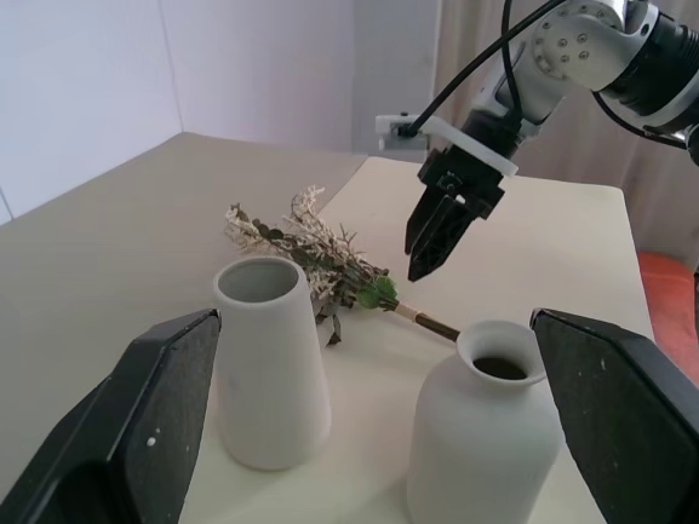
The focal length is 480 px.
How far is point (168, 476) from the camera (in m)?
0.07
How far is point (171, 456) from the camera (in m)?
0.07
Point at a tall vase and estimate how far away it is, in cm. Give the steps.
Position in the image: (487, 430)
Edge pixels: (415, 414), (549, 468)
Size in pixels = √((549 − 415)² + (468 − 414)²) = 144 px
True size ≈ 7.3 cm
Depth = focal length × true size / size in pixels = 480 × 7.3 / 144 = 24.3 cm
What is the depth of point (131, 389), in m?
0.07
